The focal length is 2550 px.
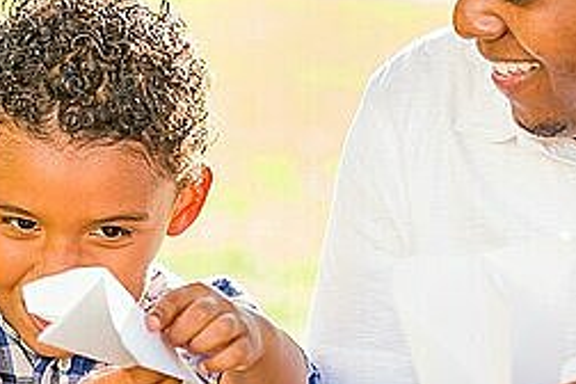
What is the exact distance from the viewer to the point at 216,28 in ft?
43.3

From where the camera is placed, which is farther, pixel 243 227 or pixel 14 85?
pixel 243 227

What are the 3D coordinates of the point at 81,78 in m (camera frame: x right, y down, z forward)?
(-0.26, -0.14, 3.24)

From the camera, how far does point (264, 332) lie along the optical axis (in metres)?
3.17

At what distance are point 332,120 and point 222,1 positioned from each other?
329cm

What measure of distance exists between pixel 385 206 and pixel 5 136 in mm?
538

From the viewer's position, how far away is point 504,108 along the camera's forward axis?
3.38 meters

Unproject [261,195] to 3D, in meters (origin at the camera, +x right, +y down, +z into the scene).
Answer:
(-0.09, 0.01, 9.16)

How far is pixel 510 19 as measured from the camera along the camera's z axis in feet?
10.7

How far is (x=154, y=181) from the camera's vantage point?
10.6 ft

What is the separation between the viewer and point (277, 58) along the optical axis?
12575 millimetres

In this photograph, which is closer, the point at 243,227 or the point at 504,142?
the point at 504,142

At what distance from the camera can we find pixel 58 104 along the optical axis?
3.23 meters

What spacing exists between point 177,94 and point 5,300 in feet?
1.13

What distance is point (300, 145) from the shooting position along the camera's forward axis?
10361mm

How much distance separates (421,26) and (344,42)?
16.2 inches

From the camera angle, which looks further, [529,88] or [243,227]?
[243,227]

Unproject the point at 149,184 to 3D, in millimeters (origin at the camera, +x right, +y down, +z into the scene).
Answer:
(-175, -10, 3234)

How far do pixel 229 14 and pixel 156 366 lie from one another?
10.9 meters

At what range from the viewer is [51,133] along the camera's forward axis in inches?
127

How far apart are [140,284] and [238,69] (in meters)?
8.95
